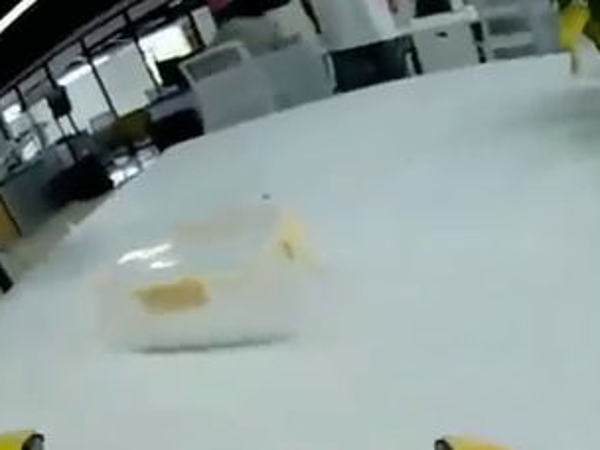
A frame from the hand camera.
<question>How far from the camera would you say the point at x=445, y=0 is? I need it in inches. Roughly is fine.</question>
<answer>Approximately 185 inches.</answer>
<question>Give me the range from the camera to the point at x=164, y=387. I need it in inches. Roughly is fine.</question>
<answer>Approximately 12 inches.</answer>
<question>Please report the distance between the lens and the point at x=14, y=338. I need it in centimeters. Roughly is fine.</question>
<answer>Approximately 46 centimeters.</answer>
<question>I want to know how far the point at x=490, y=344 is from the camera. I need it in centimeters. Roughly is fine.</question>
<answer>Approximately 25 centimeters.</answer>
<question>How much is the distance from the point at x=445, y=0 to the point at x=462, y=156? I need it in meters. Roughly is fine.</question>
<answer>Approximately 5.37 meters.</answer>
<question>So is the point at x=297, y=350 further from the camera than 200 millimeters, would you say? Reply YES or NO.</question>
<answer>YES.</answer>
